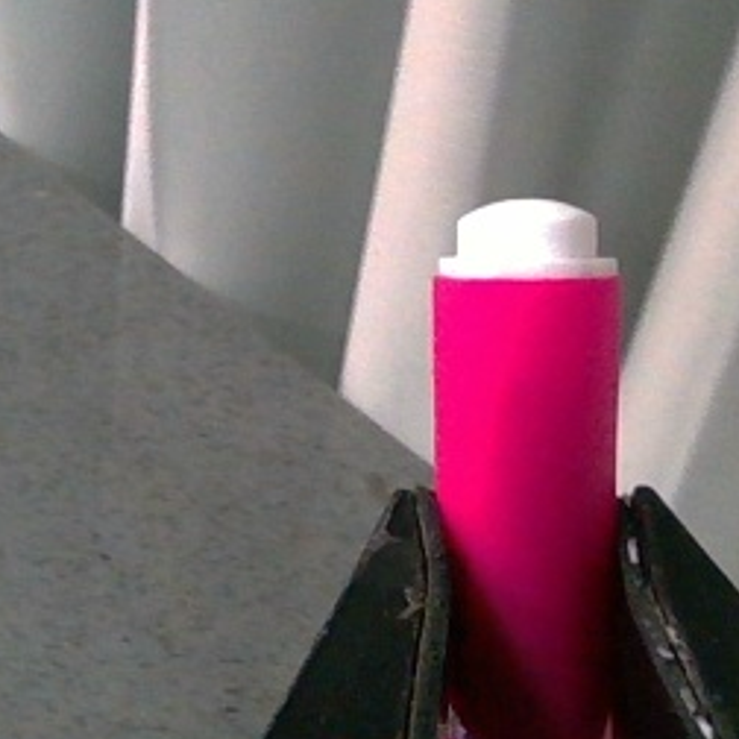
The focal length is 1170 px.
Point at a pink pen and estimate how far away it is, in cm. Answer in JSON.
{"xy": [526, 306], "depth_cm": 8.8}
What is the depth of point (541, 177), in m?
0.412
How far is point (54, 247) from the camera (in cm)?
54.6
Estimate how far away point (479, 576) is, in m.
0.089
